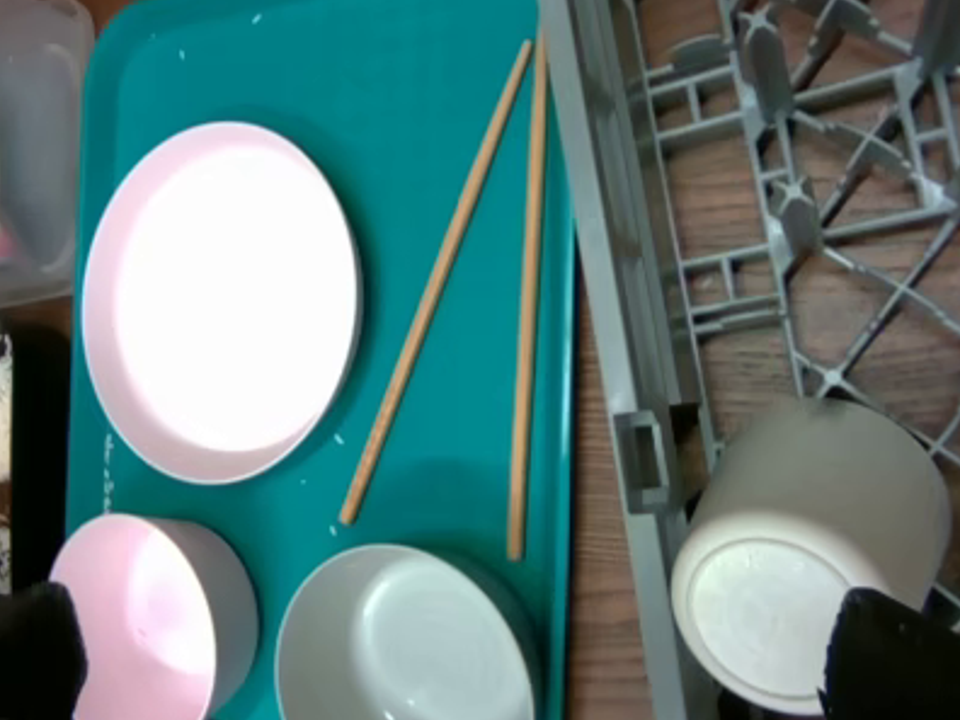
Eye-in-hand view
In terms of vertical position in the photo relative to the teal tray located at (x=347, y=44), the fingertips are further down.
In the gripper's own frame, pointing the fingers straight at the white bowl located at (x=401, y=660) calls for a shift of 0.02 metres to the left and 0.21 metres down.
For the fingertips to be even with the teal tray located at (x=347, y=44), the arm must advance 0.35 metres.
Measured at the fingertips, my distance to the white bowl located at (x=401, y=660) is 0.29 metres.
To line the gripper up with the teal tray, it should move 0.05 metres to the left and 0.04 metres up.
